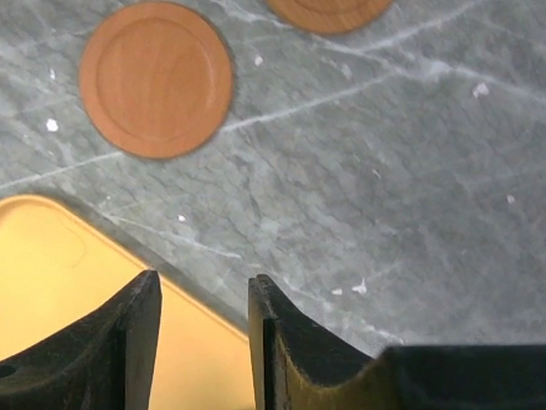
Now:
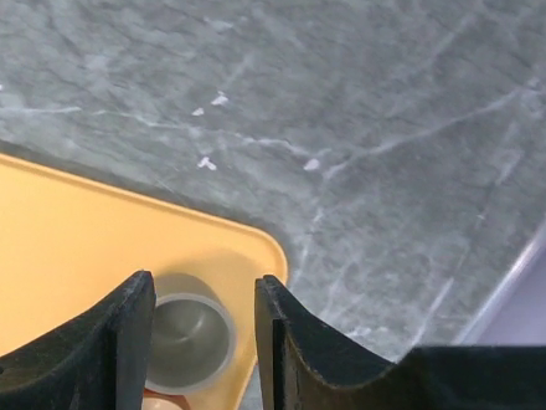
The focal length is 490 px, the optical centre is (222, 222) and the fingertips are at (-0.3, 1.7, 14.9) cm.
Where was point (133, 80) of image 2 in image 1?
[294, 249]
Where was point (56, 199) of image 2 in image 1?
[188, 322]
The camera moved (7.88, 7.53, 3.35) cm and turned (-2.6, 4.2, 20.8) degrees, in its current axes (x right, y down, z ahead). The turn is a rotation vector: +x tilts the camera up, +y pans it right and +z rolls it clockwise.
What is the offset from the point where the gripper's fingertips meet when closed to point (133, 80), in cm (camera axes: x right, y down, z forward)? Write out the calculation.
Match in image 1: (294, 249)
Lens distortion: small
With the camera's turn undone = (294, 249) rotated by (2.6, -4.2, -20.8) degrees = (259, 206)
Disparity in x = 259 - 133 = 126 px
Pixels from centre = 259 - 222 = 37 px
Depth = (focal length * move right - pixels from centre * move ahead) / disparity = (490 * 7.88 - 37 * 3.35) / 126 = (3861.2 - 123.95) / 126 = 3737.25 / 126 = 29.7 cm
Right of the camera = (x - centre x) * depth / focal length = (133 - 222) * 29.7 / 490 = -5.4 cm
Down from the camera = (y - centre y) * depth / focal length = (80 - 222) * 29.7 / 490 = -8.6 cm
Offset = (right, down, depth) - fingertips = (-5.4, -8.6, 29.7) - (-0.3, 1.7, 14.9) = (-5.1, -10.3, 14.8) cm
Between the fingers? no
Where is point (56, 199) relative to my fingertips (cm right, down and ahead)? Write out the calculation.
Match in image 1: (188, 322)
Lens distortion: small
With the camera's turn undone = (188, 322) rotated by (2.6, -4.2, -20.8) degrees = (187, 312)
Disparity in x = 187 - 56 = 131 px
Pixels from centre = 187 - 222 = -35 px
Depth = (focal length * move right - pixels from centre * move ahead) / disparity = (490 * 7.88 - (-35) * 3.35) / 131 = (3861.2 - (-117.25)) / 131 = 3978.45 / 131 = 30.4 cm
Right of the camera = (x - centre x) * depth / focal length = (56 - 222) * 30.4 / 490 = -10.3 cm
Down from the camera = (y - centre y) * depth / focal length = (199 - 222) * 30.4 / 490 = -1.4 cm
Offset = (right, down, depth) - fingertips = (-10.3, -1.4, 30.4) - (-0.3, 1.7, 14.9) = (-10.0, -3.1, 15.5) cm
Between the fingers? no
